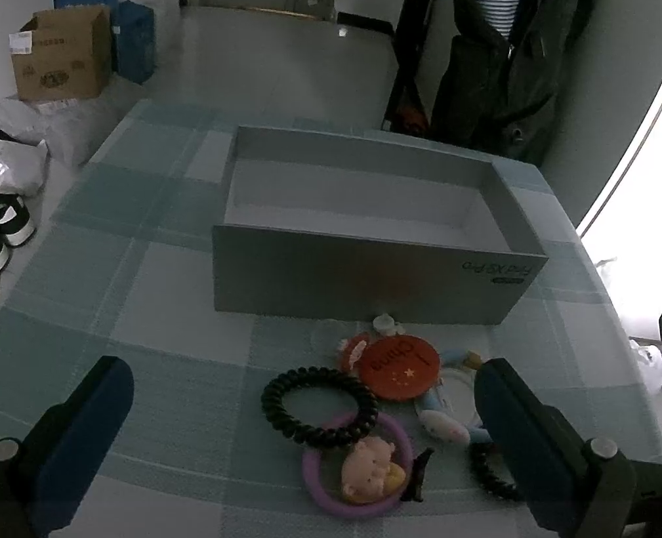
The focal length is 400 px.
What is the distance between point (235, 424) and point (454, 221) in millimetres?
211

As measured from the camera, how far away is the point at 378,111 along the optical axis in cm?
137.8

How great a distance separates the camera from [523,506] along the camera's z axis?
16.5cm

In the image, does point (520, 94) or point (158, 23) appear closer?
point (520, 94)

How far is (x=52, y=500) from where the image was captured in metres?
0.05

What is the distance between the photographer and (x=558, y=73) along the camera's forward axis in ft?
1.53

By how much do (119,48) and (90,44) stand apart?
0.769ft

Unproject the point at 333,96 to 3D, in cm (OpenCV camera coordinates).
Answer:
(1.6, -63.4, 139.4)

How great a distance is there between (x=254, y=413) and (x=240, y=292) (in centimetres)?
6.2

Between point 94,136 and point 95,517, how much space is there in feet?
3.36

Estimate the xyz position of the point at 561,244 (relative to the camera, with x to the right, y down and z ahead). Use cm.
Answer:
(20.9, -2.0, 32.4)

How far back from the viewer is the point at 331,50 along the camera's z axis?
5.786ft

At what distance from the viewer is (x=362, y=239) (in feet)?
0.60

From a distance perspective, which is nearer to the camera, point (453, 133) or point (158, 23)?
point (453, 133)

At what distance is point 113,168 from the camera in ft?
0.89

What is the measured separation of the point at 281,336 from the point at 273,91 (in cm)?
131.1

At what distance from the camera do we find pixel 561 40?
1.394 feet

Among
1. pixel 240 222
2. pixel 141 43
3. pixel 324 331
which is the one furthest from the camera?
pixel 141 43

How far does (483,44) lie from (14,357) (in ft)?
2.03

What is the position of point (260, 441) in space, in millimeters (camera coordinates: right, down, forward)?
(-31, 79, 170)

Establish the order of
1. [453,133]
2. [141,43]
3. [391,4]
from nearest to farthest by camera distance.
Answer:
[453,133] < [141,43] < [391,4]

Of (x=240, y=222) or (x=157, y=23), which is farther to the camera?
(x=157, y=23)

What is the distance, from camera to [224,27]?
5.799ft
